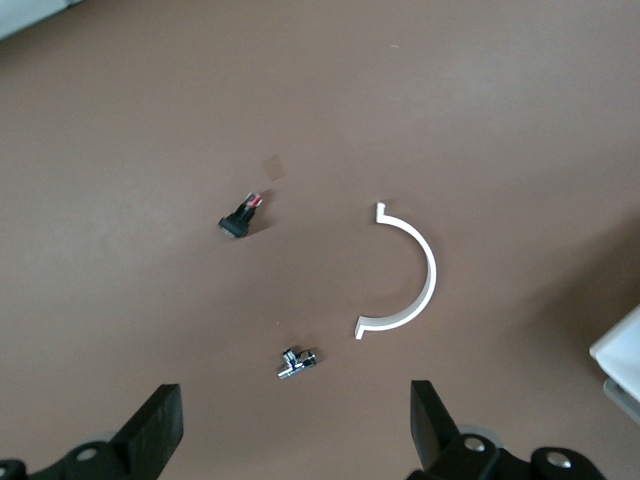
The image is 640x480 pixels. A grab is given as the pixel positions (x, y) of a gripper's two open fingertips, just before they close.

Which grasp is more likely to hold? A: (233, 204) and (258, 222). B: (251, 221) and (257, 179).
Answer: A

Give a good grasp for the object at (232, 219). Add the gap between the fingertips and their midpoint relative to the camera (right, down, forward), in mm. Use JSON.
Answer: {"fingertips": [[230, 203], [260, 220]], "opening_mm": 47, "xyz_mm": [-106, -44, 526]}

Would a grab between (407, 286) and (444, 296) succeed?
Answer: Yes

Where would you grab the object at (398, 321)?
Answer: [[418, 279], [440, 283]]

